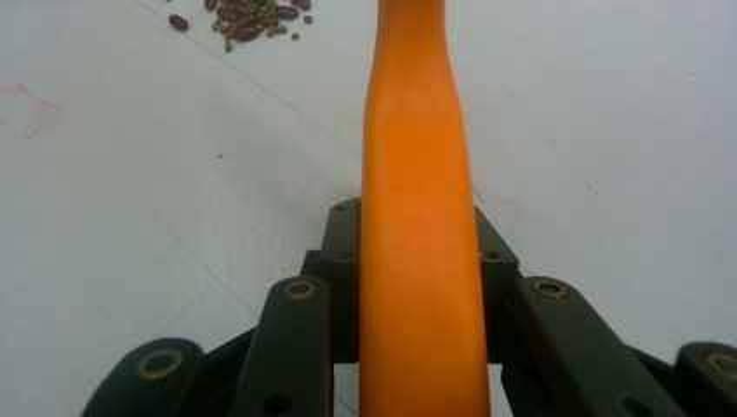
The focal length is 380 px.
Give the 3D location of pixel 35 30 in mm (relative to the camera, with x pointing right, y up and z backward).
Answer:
(-222, 119, -252)

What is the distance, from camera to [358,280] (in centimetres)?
7.9

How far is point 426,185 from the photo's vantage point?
3.17 inches

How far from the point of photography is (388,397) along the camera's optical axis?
64mm

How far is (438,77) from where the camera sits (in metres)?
0.092

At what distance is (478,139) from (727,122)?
5.21 inches

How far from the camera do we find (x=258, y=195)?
0.631ft

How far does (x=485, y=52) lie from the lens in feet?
0.743

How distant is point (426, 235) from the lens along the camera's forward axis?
7.6 centimetres

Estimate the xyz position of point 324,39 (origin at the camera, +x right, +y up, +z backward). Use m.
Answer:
(-0.027, 0.106, -0.237)

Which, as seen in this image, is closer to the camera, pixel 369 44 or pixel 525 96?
pixel 525 96

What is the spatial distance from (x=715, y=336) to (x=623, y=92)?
0.130m

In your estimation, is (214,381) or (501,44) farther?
(501,44)

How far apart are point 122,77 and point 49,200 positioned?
85 millimetres

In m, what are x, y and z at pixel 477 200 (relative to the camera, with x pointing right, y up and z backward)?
(0.054, 0.004, -0.186)

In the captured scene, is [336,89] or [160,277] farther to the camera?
[336,89]

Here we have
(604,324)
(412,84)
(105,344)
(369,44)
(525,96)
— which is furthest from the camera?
(369,44)

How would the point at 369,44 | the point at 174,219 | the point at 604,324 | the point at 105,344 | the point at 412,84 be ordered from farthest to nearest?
the point at 369,44 > the point at 174,219 > the point at 105,344 > the point at 412,84 > the point at 604,324

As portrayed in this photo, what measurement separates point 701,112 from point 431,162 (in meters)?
0.210

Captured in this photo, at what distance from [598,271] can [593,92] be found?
0.343ft

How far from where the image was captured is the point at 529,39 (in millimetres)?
230

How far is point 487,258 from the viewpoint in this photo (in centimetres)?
8.2

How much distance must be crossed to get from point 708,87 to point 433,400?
251 millimetres
